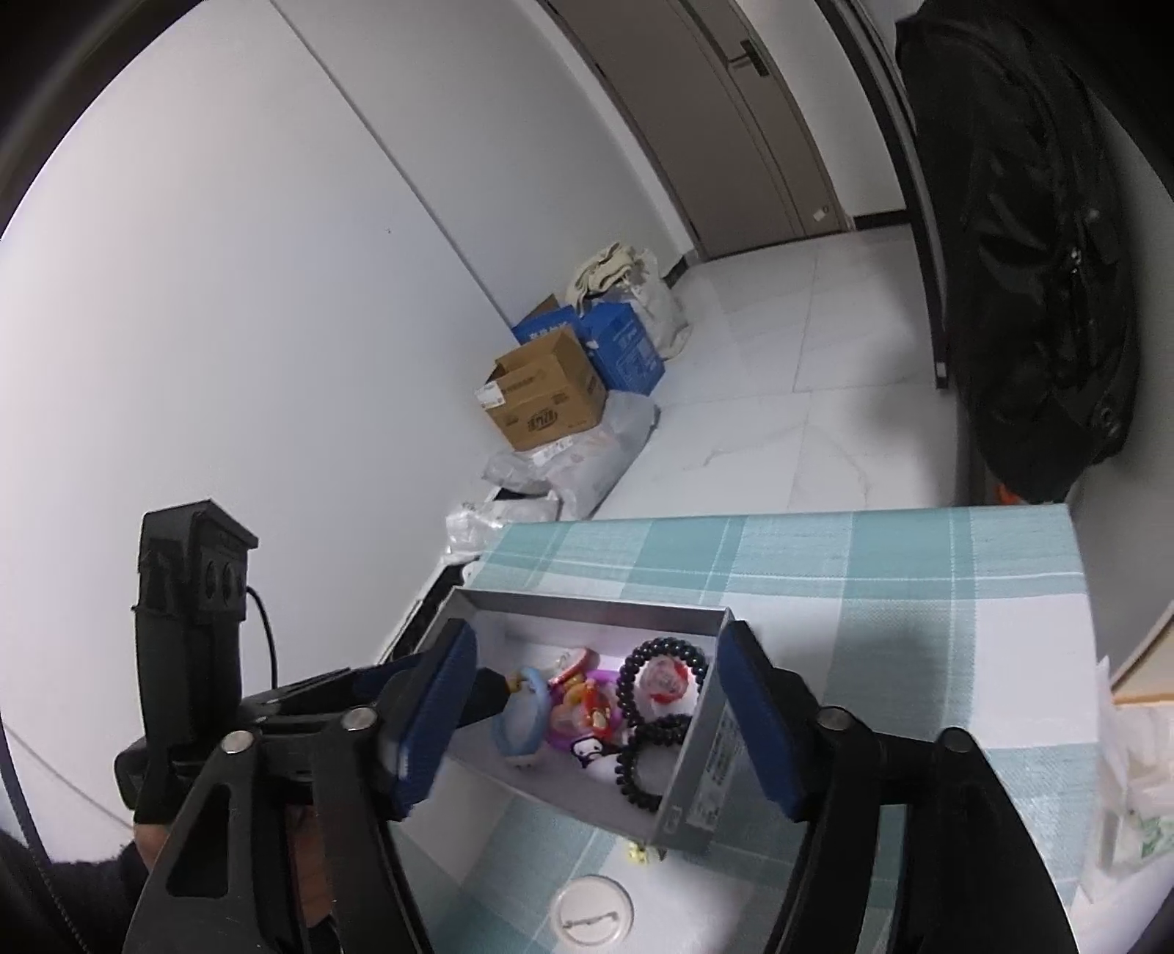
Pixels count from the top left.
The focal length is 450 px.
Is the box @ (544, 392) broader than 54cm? no
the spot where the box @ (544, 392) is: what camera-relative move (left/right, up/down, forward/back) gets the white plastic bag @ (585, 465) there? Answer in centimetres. left 10.1cm / up 18.3cm / forward 1.0cm
